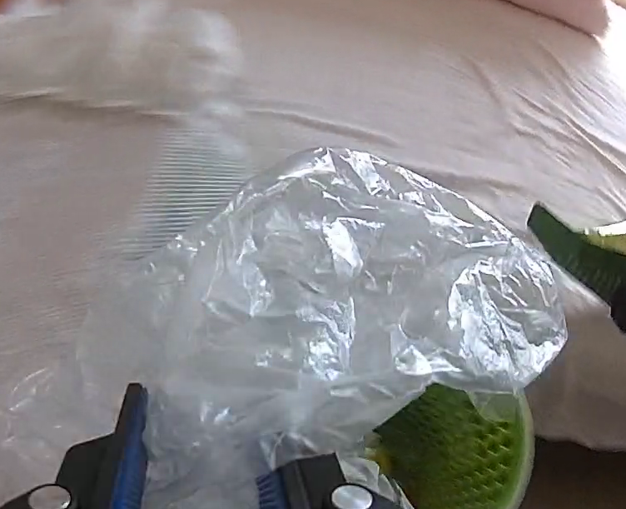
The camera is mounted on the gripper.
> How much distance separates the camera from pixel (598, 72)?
Roughly 1.034 meters
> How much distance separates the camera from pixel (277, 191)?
Roughly 0.123 meters
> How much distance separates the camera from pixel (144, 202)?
Roughly 0.227 meters
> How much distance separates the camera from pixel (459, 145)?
Roughly 0.764 meters
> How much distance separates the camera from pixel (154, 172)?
Roughly 0.237 meters
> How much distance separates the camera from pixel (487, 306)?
Roughly 0.131 meters
